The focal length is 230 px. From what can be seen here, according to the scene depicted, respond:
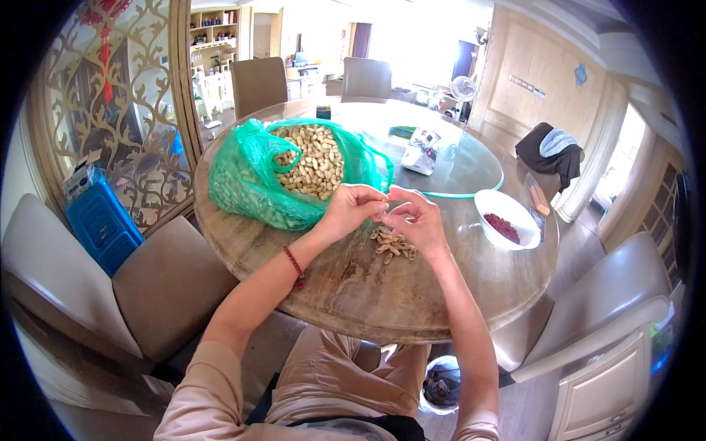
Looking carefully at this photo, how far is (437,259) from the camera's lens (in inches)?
12.56

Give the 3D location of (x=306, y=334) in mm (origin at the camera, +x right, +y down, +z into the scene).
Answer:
(-108, 295, 561)

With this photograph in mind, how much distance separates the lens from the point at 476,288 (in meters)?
0.375

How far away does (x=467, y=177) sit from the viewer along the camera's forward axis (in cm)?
64.2

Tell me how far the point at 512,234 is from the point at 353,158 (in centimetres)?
43.6

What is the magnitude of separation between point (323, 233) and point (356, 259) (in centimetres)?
10.7

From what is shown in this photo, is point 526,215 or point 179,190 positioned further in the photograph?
point 179,190

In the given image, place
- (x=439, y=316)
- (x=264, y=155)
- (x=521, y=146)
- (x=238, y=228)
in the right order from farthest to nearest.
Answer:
(x=521, y=146) → (x=238, y=228) → (x=264, y=155) → (x=439, y=316)

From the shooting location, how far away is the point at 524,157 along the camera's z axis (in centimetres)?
110.2

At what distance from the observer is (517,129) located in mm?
1813

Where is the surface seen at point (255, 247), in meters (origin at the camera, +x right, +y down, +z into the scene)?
(-0.172, 0.041, 0.406)

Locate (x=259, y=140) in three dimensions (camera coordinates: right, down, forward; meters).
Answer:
(-0.161, -0.158, 0.376)

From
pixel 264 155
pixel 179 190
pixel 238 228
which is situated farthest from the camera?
pixel 179 190

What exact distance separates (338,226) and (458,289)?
8.14 inches

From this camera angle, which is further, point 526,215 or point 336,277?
point 526,215

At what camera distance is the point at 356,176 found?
17.48 inches

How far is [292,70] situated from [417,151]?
4450mm

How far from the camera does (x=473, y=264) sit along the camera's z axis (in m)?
0.418

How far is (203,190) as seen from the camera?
0.523m

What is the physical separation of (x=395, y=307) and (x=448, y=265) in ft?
0.360

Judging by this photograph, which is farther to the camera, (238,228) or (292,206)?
(238,228)

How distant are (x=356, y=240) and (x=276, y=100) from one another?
1.389 m

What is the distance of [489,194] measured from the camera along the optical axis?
508 millimetres
